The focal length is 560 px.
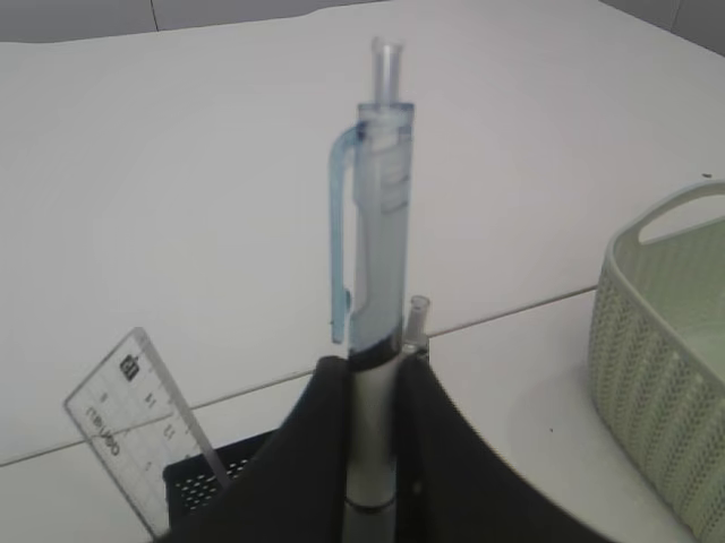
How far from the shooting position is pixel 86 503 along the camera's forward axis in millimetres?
247

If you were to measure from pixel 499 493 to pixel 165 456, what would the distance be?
0.099m

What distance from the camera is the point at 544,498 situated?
2.79 inches

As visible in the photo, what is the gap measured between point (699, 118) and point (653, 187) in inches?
6.08

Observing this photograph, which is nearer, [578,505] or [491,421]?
[578,505]

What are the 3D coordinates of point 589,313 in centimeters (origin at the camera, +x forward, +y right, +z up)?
(34.0, 13.7, -3.7)

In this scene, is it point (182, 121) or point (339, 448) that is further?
point (182, 121)

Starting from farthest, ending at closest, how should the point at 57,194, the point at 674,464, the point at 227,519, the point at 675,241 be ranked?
the point at 57,194
the point at 675,241
the point at 674,464
the point at 227,519

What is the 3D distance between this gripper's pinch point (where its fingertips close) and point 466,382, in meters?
0.190

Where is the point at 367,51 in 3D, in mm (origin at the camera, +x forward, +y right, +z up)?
(674, 5, 243)

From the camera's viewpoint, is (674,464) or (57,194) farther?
(57,194)

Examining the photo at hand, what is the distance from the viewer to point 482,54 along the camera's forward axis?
67.0 centimetres

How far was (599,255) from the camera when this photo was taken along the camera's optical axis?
0.383m

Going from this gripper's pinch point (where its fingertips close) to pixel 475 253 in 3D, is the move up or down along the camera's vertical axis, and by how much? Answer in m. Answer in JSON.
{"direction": "up", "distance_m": 0.031}

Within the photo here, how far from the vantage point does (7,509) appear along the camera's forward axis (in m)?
0.245

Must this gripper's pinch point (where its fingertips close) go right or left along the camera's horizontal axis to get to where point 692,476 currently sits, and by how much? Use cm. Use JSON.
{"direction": "right", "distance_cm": 12.5}

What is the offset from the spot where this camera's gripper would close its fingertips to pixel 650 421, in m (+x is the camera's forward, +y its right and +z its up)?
(0.112, 0.116, -0.038)

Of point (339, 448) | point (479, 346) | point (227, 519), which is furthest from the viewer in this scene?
point (479, 346)

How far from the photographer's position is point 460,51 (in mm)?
675

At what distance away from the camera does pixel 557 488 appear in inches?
10.06

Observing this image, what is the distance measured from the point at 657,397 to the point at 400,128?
187 mm

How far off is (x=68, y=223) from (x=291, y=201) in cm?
16.0

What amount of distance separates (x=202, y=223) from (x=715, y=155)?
1.431 feet

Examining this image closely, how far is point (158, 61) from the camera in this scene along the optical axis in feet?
2.093

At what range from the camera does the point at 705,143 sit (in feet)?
1.663

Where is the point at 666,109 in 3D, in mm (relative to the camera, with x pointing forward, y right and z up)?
(559, 302, 143)

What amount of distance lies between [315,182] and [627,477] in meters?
0.296
